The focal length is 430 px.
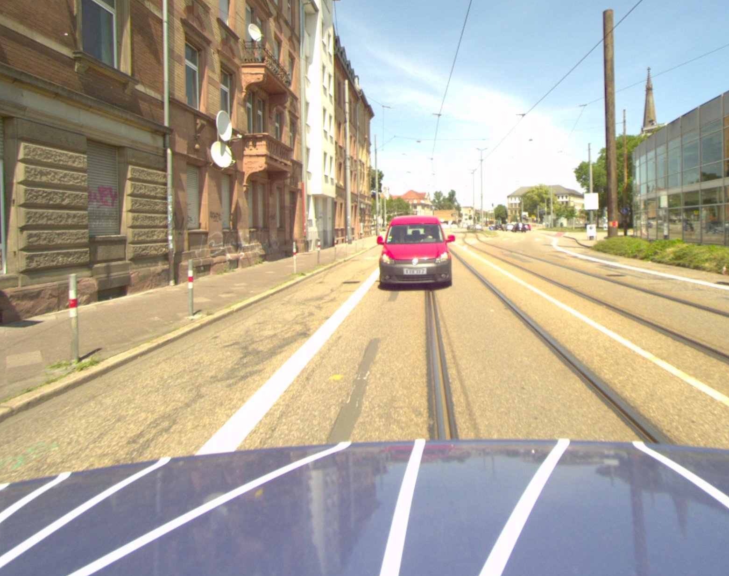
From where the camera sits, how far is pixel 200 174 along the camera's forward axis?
1338cm

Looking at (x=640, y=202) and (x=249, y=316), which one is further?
(x=640, y=202)

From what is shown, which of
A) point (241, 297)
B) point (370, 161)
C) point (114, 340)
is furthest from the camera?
point (370, 161)

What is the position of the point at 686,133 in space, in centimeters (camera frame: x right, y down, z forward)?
(1721, -812, 1969)

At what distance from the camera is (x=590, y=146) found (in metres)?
30.7

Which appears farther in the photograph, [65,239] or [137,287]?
[137,287]

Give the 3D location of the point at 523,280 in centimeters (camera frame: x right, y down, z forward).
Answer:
(443, -20, 1132)

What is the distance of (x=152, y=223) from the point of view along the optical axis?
11.0 metres

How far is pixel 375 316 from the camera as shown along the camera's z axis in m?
8.04

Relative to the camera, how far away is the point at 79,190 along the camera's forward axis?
875 centimetres

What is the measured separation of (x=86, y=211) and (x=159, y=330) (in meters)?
3.63

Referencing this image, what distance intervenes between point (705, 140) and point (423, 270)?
21412 mm

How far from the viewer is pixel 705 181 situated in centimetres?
2008

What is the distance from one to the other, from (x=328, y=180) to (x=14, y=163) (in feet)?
65.6

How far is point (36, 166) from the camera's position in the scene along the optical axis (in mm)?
7869

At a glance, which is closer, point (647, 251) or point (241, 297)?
point (241, 297)

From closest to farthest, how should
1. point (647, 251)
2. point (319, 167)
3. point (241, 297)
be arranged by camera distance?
point (241, 297)
point (647, 251)
point (319, 167)

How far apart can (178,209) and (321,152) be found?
571 inches

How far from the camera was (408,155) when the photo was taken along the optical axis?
2422cm

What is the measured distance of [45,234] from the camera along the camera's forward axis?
8.17 m

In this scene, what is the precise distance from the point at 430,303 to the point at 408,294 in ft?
4.02

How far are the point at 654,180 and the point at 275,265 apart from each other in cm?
2416

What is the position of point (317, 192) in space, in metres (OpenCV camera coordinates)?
(-2.64, -5.75, 25.42)
